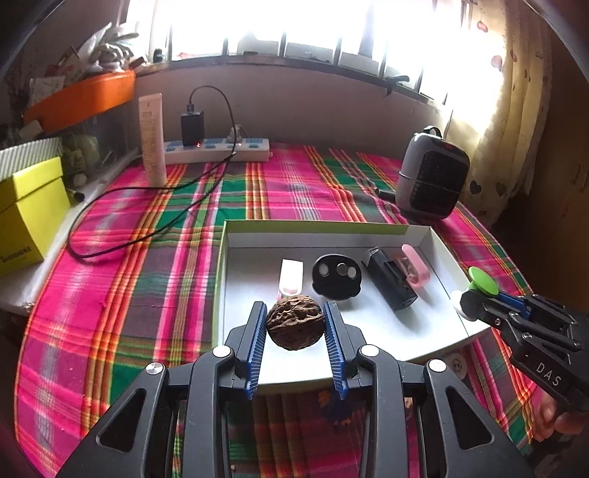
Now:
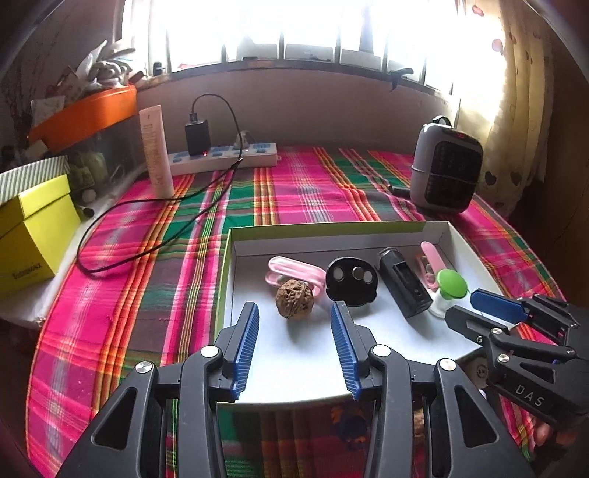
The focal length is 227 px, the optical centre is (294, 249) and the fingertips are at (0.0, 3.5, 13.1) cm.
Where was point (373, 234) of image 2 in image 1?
[359, 234]
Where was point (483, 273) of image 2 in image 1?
[460, 277]
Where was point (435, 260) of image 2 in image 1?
[416, 261]
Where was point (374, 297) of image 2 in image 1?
[358, 291]
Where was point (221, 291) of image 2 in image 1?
[217, 281]
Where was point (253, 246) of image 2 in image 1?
[246, 238]
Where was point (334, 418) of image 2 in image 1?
[322, 402]
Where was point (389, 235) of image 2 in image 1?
[373, 236]
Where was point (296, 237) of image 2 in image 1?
[287, 232]
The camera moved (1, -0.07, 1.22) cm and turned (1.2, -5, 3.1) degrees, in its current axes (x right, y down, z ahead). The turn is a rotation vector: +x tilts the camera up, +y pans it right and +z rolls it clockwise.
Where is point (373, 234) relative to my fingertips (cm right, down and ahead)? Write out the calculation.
In image 1: (359, 234)
Lens distortion: small
Without the rotation = (359, 234) rotated by (-1.2, 5, -3.1) degrees = (380, 234)
Disparity in x = 380 − 373 = 7 px, too small to triangulate
Depth by eye ≈ 21.7 cm
Right of the camera ≈ 7.9 cm
Down from the camera ≈ -1.6 cm
Offset = (right, down, depth) − fingertips = (7.9, -1.6, 21.7) − (0.0, 3.5, 13.1) = (7.9, -5.1, 8.6) cm
Between the fingers? no
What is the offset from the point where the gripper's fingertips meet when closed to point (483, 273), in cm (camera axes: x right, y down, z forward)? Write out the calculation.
In image 1: (460, 277)
Lens distortion: too large to triangulate
Depth by eye ≈ 16.7 cm
Right of the camera ≈ 18.7 cm
Down from the camera ≈ 2.4 cm
Offset = (right, down, depth) − fingertips = (18.7, 2.4, 16.7) − (0.0, 3.5, 13.1) = (18.7, -1.1, 3.6) cm
Between the fingers? no
